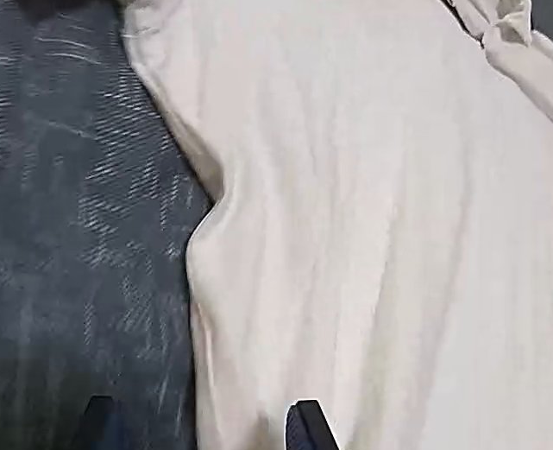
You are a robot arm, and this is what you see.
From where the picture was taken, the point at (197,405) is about 13.5 cm away.
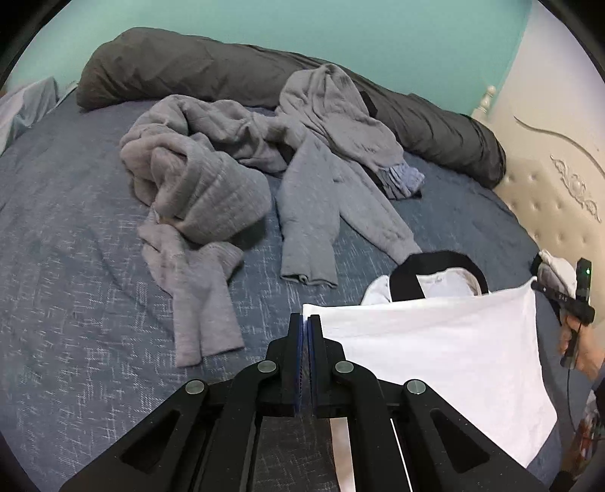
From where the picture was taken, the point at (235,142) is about 30.1 cm away.
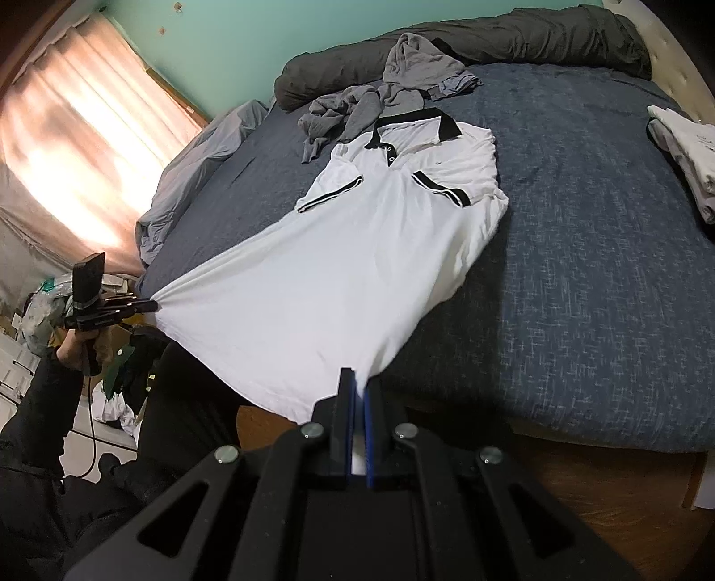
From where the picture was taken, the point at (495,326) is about 30.1 cm away.
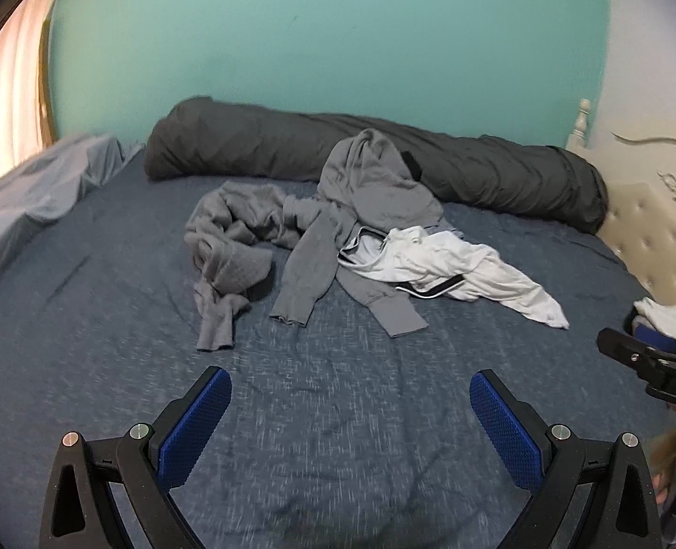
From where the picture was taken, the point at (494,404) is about 8.1 cm away.
